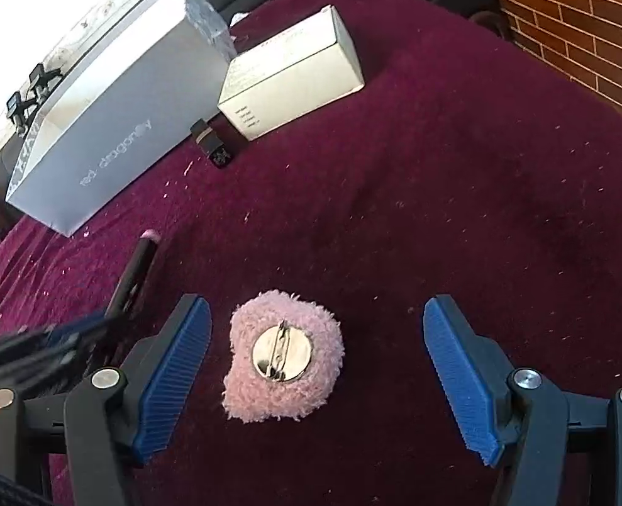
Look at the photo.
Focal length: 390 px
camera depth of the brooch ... 5.9 inches
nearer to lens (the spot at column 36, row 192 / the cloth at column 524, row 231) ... The cloth at column 524, row 231
